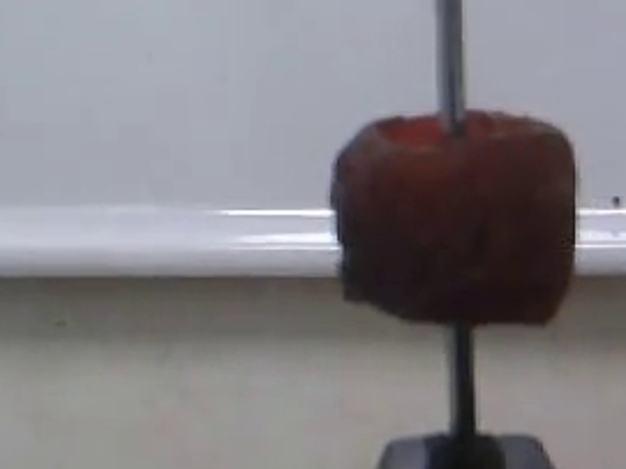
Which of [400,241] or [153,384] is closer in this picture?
[400,241]

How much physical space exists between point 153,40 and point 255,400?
3.74 inches

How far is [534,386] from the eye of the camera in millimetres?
243

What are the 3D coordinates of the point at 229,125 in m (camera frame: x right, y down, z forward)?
(-0.020, -0.026, 0.275)

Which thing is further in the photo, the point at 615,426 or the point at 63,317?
the point at 63,317

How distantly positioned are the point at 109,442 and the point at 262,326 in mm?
41

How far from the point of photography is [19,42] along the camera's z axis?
11.53 inches

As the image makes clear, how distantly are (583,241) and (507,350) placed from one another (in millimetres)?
29

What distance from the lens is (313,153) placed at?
10.59 inches

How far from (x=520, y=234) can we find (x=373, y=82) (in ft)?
0.601

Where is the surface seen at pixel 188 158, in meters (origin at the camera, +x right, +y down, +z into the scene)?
(-0.029, -0.018, 0.274)

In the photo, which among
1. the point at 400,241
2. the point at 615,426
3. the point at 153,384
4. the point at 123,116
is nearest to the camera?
the point at 400,241

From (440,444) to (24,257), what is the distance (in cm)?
17.2

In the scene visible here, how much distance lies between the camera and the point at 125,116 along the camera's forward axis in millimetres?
281

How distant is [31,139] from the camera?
0.282 m

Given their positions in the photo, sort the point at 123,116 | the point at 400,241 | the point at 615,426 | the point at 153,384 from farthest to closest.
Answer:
the point at 123,116
the point at 153,384
the point at 615,426
the point at 400,241

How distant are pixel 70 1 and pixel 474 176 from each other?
22.2 centimetres

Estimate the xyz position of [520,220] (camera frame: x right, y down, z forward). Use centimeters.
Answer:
(1.7, -0.1, 9.4)

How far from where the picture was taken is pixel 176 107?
27.9cm

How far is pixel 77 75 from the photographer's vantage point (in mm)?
287

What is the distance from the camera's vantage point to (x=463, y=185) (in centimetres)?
9.3

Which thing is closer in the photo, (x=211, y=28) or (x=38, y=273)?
(x=38, y=273)

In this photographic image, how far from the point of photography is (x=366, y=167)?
0.312ft
